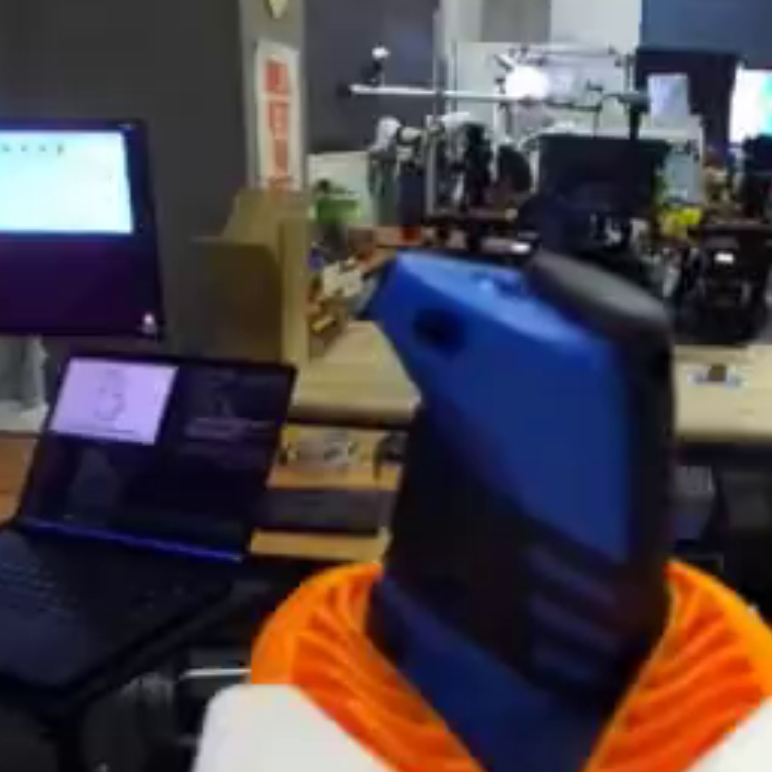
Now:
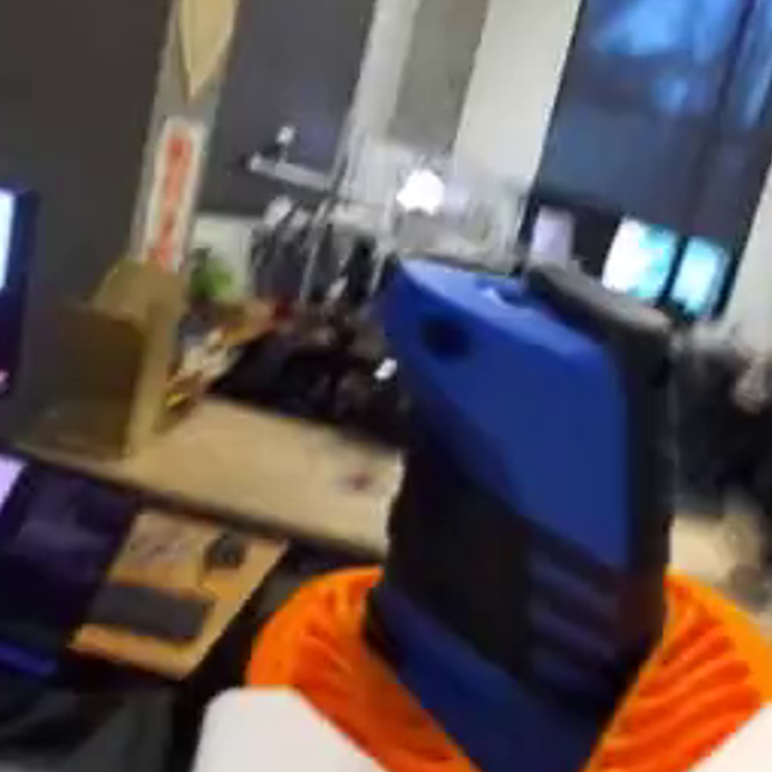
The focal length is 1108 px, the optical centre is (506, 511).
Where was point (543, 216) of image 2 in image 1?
[653, 82]
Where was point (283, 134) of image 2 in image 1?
[377, 51]
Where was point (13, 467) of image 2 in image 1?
[165, 372]
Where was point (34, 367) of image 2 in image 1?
[179, 305]
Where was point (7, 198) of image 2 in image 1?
[118, 139]
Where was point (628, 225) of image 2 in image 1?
[745, 76]
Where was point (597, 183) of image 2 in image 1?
[707, 35]
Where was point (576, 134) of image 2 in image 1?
out of view
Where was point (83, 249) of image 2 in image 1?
[207, 200]
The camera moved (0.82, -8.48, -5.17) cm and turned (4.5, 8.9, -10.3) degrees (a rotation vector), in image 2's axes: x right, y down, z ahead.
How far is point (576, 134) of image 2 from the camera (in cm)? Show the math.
In image 1: out of view, so can't triangulate
Depth by eye ≈ 578.3 cm
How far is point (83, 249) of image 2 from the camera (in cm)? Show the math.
In image 1: (207, 200)
Lens distortion: small
Without the rotation = (207, 200) rotated by (-4.5, -8.9, 10.3) degrees = (78, 213)
Disparity in y = 213 - 249 = -36 px
Pixels from centre = 213 - 511 = -298 px
Depth = (focal length × move down - pixels from centre × move ahead) / disparity = (1108 × (-8.48) - (-298) × (-5.17)) / (-36) = (-9395.84 - 1540.66) / (-36) = -10936.5 / (-36) = 303.8 cm
